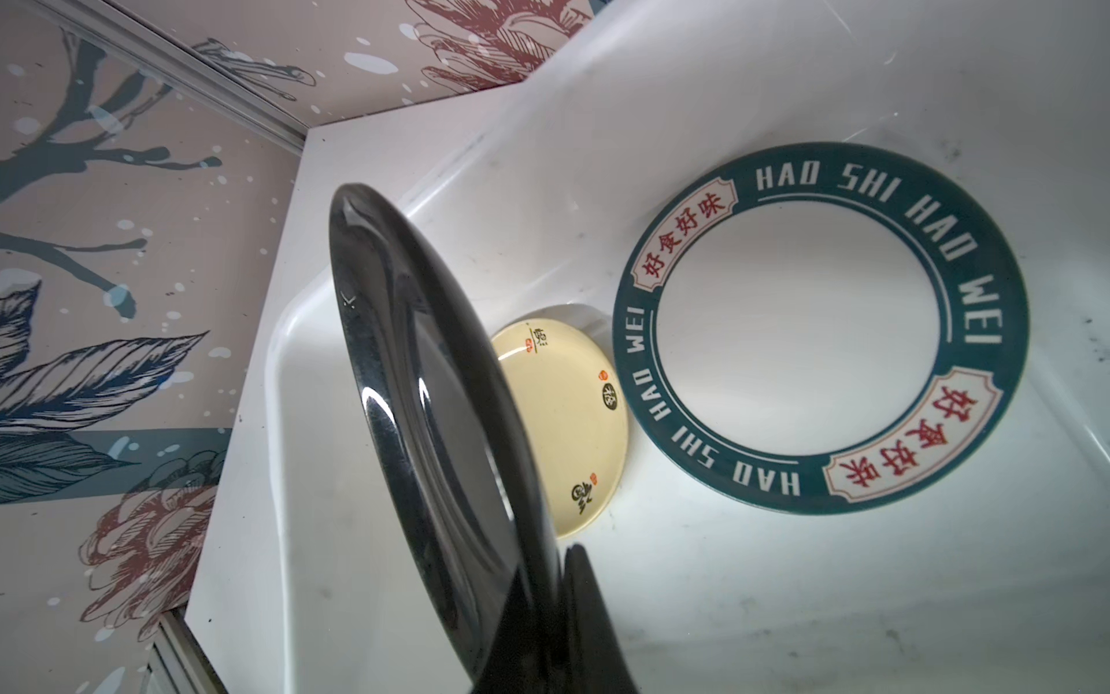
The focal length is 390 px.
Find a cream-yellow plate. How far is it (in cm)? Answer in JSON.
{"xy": [565, 420], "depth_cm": 29.4}
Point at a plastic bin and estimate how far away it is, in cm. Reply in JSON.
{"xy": [539, 151], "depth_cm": 18.8}
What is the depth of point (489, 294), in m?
0.29
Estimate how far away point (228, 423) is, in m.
0.64
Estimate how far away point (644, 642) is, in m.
0.24
